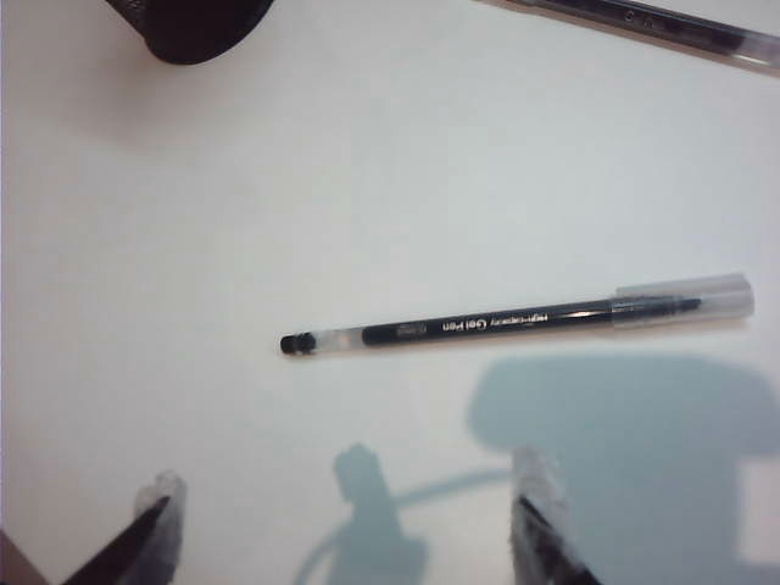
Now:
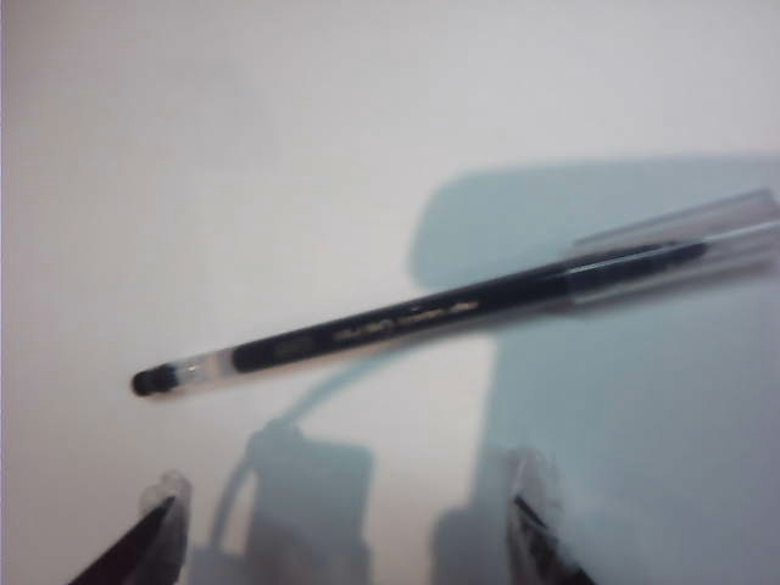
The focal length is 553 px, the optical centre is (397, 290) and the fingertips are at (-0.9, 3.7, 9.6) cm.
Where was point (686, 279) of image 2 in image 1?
[687, 321]
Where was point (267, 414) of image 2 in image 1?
[379, 379]
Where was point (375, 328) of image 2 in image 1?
[474, 325]
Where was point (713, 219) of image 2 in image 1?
[708, 286]
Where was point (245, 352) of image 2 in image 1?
[372, 331]
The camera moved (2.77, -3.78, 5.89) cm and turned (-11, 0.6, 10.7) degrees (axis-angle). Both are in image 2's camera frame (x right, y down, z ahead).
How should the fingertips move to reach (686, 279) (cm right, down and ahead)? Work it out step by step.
Match in image 1: (687, 321)
Lens distortion: small
Without the rotation = (687, 321) rotated by (11, -0.6, -10.7) degrees = (675, 160)
Parallax in y = 160 - 279 = -119 px
Pixels from centre = 160 - 290 = -130 px
Depth = (focal length · move down - pixels from centre · move ahead) / parallax = (553 · (-3.78) - (-130) · 5.89) / (-119) = (-2090.34 - (-765.7)) / (-119) = -1324.64 / (-119) = 11.1 cm
Right of the camera = (x - centre x) · depth / focal length = (686 - 397) · 11.1 / 553 = 5.8 cm
Down from the camera = (y - centre y) · depth / focal length = (279 - 290) · 11.1 / 553 = -0.2 cm
From the fingertips = (right, down, depth) - fingertips = (5.8, -0.2, 11.1) - (-0.9, 3.7, 9.6) = (6.7, -3.9, 1.5) cm
Would the fingertips close on that exact spot? no
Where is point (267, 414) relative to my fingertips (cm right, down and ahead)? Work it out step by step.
Match in image 1: (379, 379)
Lens distortion: small
Without the rotation = (379, 379) rotated by (11, -0.6, -10.7) degrees = (380, 275)
Parallax in y = 275 - 414 = -139 px
Pixels from centre = 275 - 290 = -15 px
Depth = (focal length · move down - pixels from centre · move ahead) / parallax = (553 · (-3.78) - (-15) · 5.89) / (-139) = (-2090.34 - (-88.35)) / (-139) = -2001.99 / (-139) = 14.4 cm
Right of the camera = (x - centre x) · depth / focal length = (267 - 397) · 14.4 / 553 = -3.4 cm
Down from the camera = (y - centre y) · depth / focal length = (414 - 290) · 14.4 / 553 = 3.2 cm
From the fingertips = (right, down, depth) - fingertips = (-3.4, 3.2, 14.4) - (-0.9, 3.7, 9.6) = (-2.5, -0.5, 4.8) cm
Would the fingertips close on that exact spot? no
